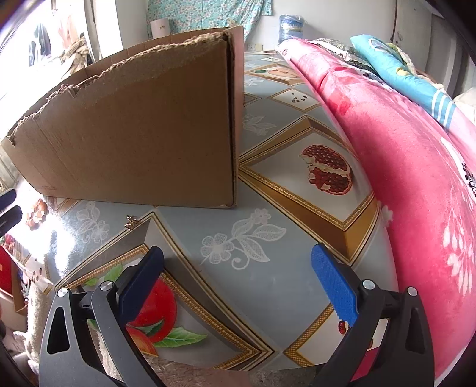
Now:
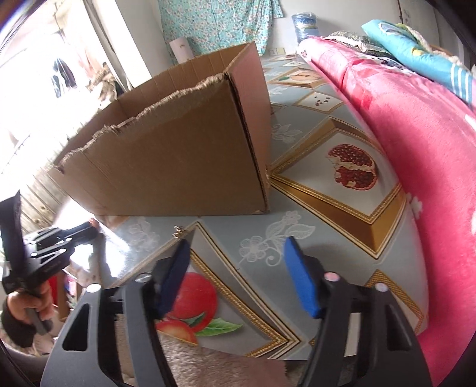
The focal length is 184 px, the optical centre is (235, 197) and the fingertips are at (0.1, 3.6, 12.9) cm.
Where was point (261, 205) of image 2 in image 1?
[228, 199]
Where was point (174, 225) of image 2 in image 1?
[127, 214]
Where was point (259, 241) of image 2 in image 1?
[223, 240]
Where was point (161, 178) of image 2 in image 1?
[116, 157]
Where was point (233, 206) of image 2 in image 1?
[196, 197]
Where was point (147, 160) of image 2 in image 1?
[103, 132]
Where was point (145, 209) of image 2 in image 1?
[97, 193]
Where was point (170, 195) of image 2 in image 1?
[125, 179]
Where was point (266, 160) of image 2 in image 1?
[237, 149]
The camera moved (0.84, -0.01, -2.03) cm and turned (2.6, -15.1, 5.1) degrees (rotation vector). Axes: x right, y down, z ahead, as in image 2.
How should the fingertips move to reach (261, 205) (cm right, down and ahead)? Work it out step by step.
In image 1: (228, 199)
Lens distortion: small
Without the rotation = (228, 199) rotated by (-2.6, 15.1, -5.1) degrees = (278, 206)
Disparity in x = 278 − 261 = 17 px
Pixels from centre = 278 − 235 = 43 px
Depth = (focal length × move right − pixels from centre × move ahead) / disparity = (184 × 0.84 − 43 × (-2.03)) / 17 = (154.56 − (-87.29)) / 17 = 241.85 / 17 = 14.2 cm
Right of the camera = (x − centre x) × depth / focal length = (261 − 235) × 14.2 / 184 = 2.0 cm
Down from the camera = (y − centre y) × depth / focal length = (205 − 197) × 14.2 / 184 = 0.6 cm
From the fingertips = (right, down, depth) − fingertips = (2.0, 0.6, 14.2) − (0.1, 3.6, 12.9) = (1.9, -3.0, 1.3) cm
Between the fingers? no
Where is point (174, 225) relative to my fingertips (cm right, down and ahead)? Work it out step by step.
In image 1: (127, 214)
Lens distortion: too large to triangulate
Depth ≈ 17.4 cm
Right of the camera ≈ -6.1 cm
Down from the camera ≈ 2.8 cm
From the fingertips = (right, down, depth) − fingertips = (-6.1, 2.8, 17.4) − (0.1, 3.6, 12.9) = (-6.2, -0.8, 4.5) cm
Between the fingers? no
